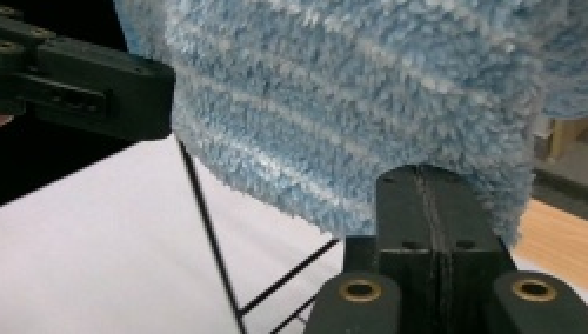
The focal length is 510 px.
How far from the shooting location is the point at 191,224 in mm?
486

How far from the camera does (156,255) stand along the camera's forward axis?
458 mm

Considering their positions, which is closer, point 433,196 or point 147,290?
point 433,196

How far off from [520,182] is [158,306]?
0.352 metres

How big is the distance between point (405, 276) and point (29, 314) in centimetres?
42.1

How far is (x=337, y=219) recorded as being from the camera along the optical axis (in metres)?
0.141

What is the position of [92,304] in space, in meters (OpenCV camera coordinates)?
(-0.153, 0.107, 0.421)

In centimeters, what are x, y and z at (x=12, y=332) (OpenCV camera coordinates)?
(-20.5, 12.3, 41.1)

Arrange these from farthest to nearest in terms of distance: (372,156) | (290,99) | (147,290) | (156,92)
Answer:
(147,290)
(156,92)
(290,99)
(372,156)

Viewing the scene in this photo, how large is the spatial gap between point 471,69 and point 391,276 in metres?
0.058

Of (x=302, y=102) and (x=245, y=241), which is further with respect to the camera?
(x=245, y=241)

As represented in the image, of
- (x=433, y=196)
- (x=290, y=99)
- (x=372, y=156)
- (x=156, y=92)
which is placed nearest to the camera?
(x=433, y=196)

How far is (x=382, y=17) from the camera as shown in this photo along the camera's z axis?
0.121 metres

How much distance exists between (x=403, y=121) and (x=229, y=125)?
0.069 meters

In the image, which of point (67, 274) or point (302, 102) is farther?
point (67, 274)

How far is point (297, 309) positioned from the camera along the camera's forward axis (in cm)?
38.0

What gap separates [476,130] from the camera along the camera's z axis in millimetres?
99

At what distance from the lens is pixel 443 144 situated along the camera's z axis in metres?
0.107

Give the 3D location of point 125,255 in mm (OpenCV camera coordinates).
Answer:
(-142, 76, 465)

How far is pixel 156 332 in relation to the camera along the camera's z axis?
1.265 feet

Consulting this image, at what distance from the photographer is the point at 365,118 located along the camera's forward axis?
0.120 m

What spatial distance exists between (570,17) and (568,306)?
0.222 ft

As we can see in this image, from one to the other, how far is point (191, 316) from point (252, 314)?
0.046m
